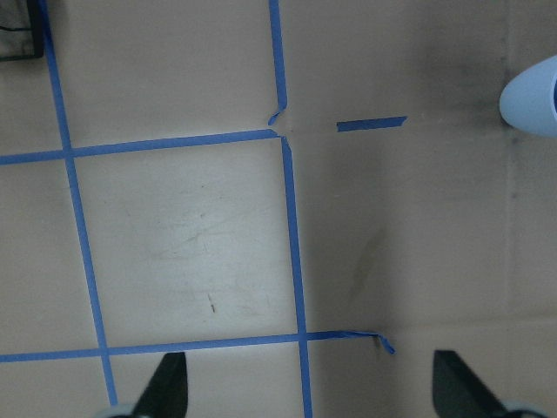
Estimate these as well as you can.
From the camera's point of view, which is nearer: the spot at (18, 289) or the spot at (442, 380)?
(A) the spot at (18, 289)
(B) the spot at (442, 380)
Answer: (B)
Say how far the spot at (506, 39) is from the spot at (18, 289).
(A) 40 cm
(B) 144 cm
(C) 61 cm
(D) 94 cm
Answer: (C)
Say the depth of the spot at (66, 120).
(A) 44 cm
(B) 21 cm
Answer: (A)
